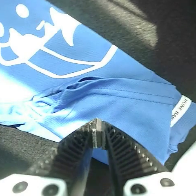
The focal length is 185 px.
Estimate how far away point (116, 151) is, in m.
0.101
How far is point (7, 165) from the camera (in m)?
0.222
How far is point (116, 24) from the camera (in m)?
0.189
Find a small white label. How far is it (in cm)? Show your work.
Position in the image: (181, 110)
Edge pixels: (170, 124), (187, 97)
Apparent span = √((187 − 170)² + (124 − 97)²) = 32 px
Actual span ≈ 3.2 cm
Depth = focal length × actual span / apparent span = 185 × 3.2 / 32 = 18.5 cm
